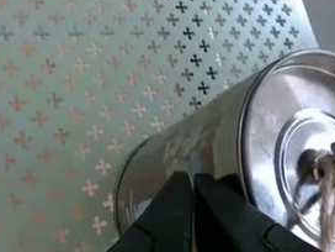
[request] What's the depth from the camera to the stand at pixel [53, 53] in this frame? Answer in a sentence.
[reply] The photo places the stand at pixel [53, 53] at a depth of 0.180 m.
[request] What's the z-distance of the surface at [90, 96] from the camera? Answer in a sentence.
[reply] The surface at [90, 96] lies at roughly 0.183 m from the camera.
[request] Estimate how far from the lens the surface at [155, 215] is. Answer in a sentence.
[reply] In camera coordinates, the surface at [155, 215] has a depth of 0.080 m.
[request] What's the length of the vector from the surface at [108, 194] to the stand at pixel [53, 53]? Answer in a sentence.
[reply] The distance from the surface at [108, 194] to the stand at pixel [53, 53] is 0.068 m.
